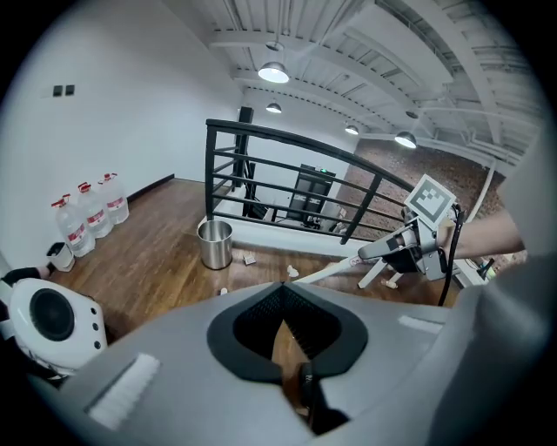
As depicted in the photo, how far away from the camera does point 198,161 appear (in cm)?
275.7

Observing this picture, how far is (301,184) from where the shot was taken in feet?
21.370

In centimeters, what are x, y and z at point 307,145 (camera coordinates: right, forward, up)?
(20.4, 85.9, 52.4)

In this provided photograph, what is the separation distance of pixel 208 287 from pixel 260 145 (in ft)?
18.727

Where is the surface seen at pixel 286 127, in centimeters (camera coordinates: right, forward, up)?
(32.4, 492.4, 388.7)

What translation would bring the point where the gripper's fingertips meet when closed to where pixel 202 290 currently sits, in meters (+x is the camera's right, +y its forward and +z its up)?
(-0.518, 0.628, -0.422)

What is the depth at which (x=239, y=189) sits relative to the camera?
6.711 ft

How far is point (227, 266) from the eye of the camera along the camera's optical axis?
961 mm

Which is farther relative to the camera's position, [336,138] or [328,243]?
[336,138]

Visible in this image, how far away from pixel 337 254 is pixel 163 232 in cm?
183.1

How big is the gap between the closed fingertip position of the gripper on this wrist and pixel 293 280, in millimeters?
989

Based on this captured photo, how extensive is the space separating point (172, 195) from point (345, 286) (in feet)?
7.998

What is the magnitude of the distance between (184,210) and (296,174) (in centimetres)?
547.9

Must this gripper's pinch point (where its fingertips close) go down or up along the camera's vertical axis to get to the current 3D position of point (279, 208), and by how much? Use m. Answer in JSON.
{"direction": "up", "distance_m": 0.145}

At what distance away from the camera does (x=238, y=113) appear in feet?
4.918

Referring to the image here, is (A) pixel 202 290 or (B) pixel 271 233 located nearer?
(A) pixel 202 290

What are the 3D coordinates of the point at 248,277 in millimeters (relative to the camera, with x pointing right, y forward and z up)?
(-230, 926, -439)

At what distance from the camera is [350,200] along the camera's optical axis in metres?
5.650

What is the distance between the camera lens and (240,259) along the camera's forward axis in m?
1.052

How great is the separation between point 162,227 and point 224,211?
27.10 inches

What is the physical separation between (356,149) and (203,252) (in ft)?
24.507

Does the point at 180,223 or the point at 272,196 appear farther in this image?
the point at 272,196

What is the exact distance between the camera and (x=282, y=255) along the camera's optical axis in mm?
1206

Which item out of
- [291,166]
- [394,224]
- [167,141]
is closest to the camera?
[291,166]

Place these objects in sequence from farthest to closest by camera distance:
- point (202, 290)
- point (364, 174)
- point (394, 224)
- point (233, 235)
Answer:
point (364, 174), point (394, 224), point (233, 235), point (202, 290)

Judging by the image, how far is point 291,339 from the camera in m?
0.617

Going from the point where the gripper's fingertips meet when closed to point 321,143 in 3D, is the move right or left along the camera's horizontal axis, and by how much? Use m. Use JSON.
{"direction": "right", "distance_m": 0.295}
